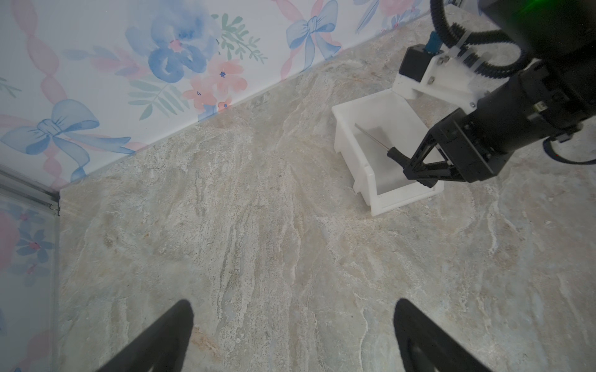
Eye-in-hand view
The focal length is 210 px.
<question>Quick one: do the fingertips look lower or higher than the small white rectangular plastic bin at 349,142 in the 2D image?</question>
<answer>lower</answer>
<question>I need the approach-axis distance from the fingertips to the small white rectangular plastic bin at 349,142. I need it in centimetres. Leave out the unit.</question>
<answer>25.6</answer>
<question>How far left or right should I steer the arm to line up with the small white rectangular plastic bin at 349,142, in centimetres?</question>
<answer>8.6 right</answer>
